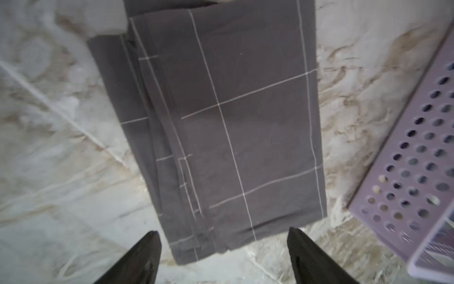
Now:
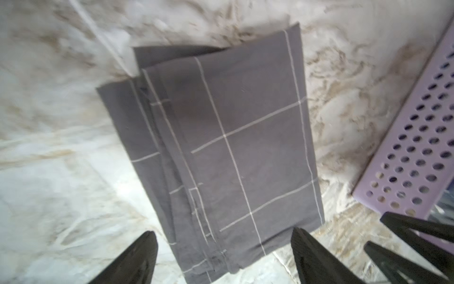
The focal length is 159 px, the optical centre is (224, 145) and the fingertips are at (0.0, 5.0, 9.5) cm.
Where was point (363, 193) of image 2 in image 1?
[359, 208]
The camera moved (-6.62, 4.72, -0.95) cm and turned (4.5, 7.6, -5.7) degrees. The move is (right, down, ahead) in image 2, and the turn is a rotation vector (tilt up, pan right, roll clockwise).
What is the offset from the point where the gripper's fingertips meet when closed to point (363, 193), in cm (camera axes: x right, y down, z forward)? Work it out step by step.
Match in image 1: (359, 208)
Lens distortion: small
Without the rotation = (359, 208) rotated by (-4.5, -7.6, 5.7) degrees = (323, 228)
Shift in x = 323 − 363 = -40 px
Pixels from centre = 323 − 224 = 99 px
Depth = (focal length × move right − pixels from centre × move ahead) / shift = (159 × (-6.62) − 99 × (-0.95)) / (-40) = (-1052.58 − (-94.05)) / (-40) = -958.53 / (-40) = 24.0 cm
Right of the camera ≈ 21.0 cm
Down from the camera ≈ 6.7 cm
From the fingertips = (right, down, depth) − fingertips = (21.0, 6.7, 24.0) − (0.0, 5.0, 9.5) = (21.0, 1.7, 14.5) cm
Between the fingers? no
